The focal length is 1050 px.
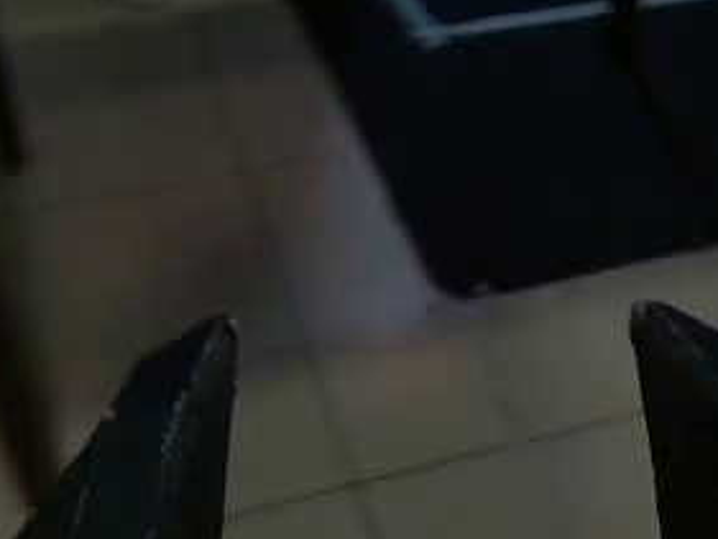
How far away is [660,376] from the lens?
0.11 meters

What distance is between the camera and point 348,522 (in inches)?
38.53

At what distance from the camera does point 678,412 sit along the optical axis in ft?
0.33

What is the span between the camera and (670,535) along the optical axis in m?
0.10

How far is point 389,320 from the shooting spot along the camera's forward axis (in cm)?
116.6

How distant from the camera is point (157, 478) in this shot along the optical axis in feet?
0.27

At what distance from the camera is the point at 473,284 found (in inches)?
47.42
